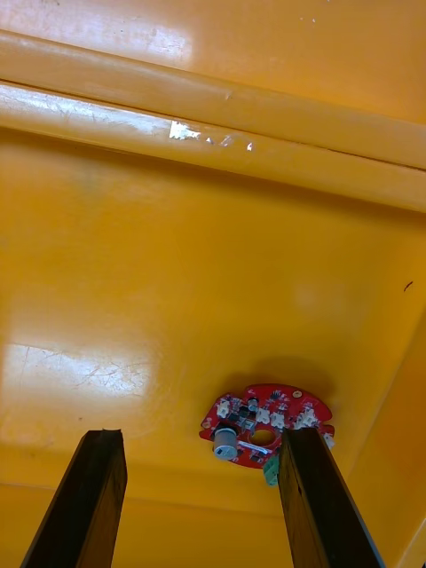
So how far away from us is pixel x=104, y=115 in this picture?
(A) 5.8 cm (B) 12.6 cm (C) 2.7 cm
(B)
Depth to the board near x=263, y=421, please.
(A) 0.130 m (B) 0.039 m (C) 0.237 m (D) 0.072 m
(C)
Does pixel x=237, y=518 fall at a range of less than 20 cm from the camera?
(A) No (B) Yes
(A)
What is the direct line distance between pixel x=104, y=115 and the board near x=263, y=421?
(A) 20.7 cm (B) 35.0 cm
(A)
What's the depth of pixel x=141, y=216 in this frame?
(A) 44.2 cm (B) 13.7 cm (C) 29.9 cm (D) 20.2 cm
(D)
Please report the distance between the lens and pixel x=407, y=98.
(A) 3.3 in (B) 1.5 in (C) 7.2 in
(C)
